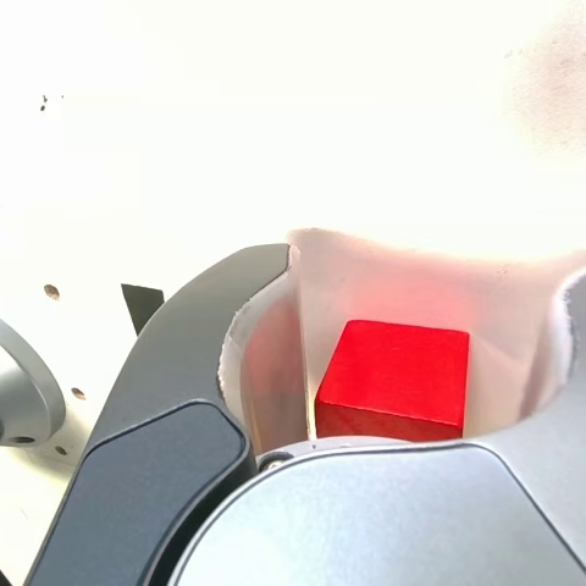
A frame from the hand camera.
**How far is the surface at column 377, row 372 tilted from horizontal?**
Approx. 87°

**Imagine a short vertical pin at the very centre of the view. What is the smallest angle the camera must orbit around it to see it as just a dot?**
Approx. 39°

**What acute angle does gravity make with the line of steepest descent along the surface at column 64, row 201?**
Approx. 90°

